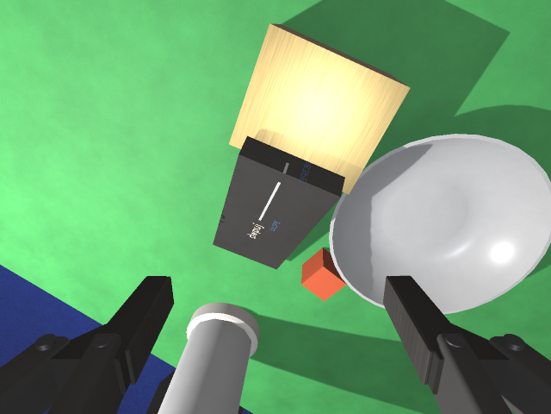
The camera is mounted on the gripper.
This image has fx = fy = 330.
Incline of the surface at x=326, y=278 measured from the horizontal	0 deg
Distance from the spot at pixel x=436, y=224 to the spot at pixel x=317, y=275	12.4 centimetres
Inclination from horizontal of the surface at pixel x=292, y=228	29 deg
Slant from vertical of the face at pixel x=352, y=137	90 deg
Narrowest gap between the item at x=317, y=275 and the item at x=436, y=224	0.8 centimetres
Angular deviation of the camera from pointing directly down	29 deg
